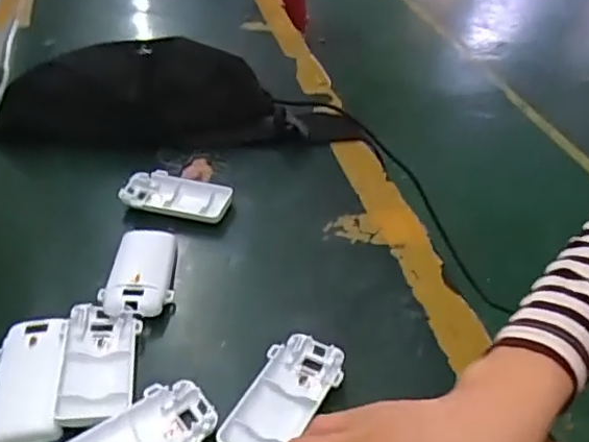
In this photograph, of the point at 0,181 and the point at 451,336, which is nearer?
the point at 451,336

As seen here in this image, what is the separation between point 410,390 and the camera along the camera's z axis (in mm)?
398

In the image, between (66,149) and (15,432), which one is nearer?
(15,432)

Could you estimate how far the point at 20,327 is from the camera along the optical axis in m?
0.433

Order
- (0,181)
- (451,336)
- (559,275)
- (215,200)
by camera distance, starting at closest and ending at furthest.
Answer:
(559,275)
(451,336)
(215,200)
(0,181)

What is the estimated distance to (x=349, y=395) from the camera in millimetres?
393

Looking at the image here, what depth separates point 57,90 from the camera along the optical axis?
64.4 centimetres

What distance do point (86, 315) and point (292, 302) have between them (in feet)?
0.488

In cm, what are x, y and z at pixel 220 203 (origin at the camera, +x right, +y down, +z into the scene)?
(-6.7, -1.6, 56.2)

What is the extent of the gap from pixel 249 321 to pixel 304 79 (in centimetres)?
45.1

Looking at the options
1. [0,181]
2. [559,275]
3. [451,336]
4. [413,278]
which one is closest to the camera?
[559,275]

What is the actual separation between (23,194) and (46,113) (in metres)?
0.086

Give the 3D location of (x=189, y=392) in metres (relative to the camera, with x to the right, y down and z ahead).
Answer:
(-0.065, 0.108, 0.388)

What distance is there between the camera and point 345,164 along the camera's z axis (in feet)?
2.030

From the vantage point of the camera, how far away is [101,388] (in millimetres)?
394

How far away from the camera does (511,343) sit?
0.322 m

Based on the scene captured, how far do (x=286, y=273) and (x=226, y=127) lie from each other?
0.242 m

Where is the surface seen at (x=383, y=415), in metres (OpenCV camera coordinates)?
(0.046, 0.099, 0.304)

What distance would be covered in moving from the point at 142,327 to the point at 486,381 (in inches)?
9.63

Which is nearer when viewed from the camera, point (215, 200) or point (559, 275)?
point (559, 275)

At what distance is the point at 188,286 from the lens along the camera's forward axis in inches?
18.73

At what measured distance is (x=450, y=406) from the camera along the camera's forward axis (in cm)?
29.3

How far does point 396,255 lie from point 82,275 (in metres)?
0.349
